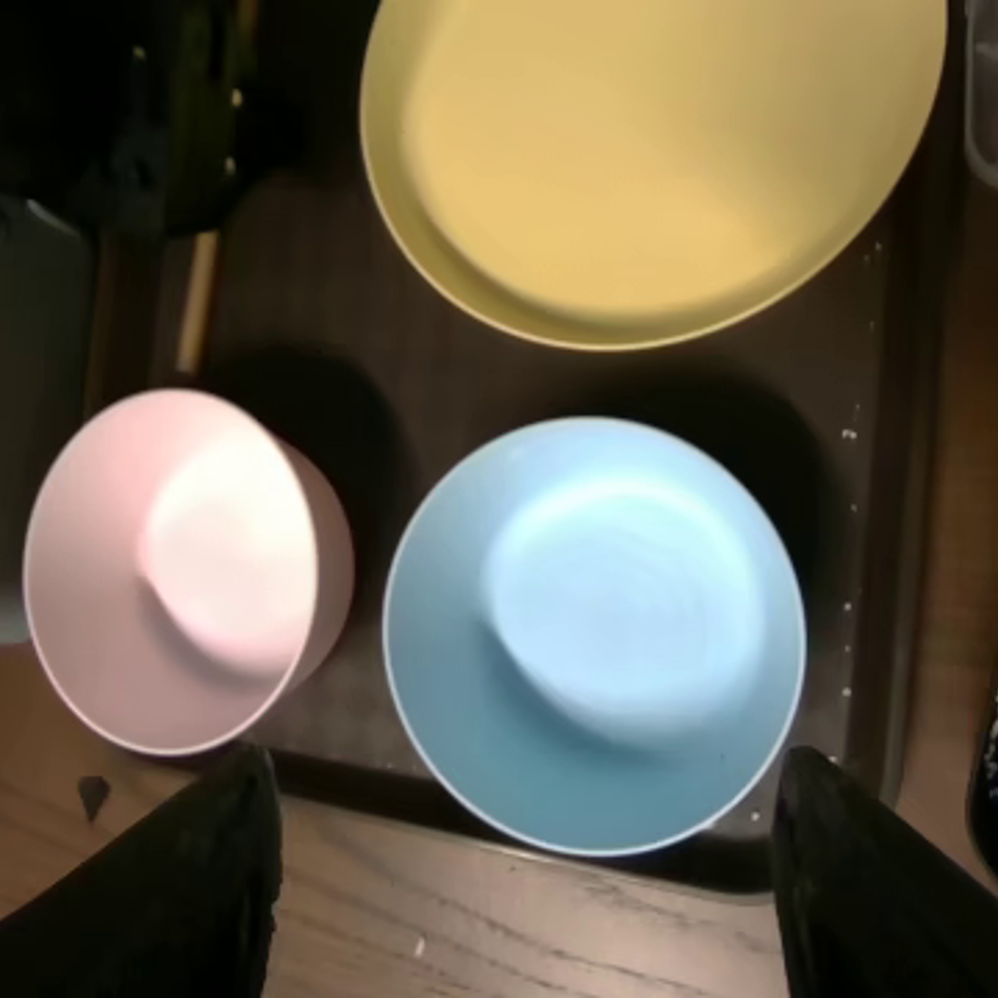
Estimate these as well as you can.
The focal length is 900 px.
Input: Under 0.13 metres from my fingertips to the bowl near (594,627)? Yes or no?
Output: No.
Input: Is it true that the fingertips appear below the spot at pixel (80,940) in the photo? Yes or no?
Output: No.
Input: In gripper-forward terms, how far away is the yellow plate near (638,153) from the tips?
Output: 9.7 inches or so.
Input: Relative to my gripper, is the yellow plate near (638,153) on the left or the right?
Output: Right, I think.
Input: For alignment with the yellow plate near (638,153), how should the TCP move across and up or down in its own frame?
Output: You'd move 1.5 inches right and 2.0 inches up.
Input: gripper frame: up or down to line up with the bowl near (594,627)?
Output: Move the gripper down.
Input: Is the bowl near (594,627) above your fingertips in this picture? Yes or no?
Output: Yes.
